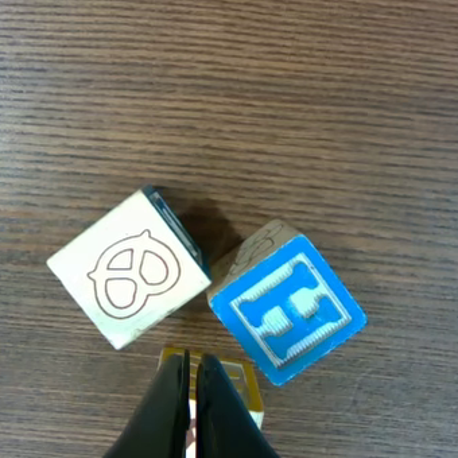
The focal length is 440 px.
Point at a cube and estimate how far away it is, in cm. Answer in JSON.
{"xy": [131, 271], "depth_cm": 10.7}
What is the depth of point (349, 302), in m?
0.109
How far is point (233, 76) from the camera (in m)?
0.131
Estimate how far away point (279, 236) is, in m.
0.117
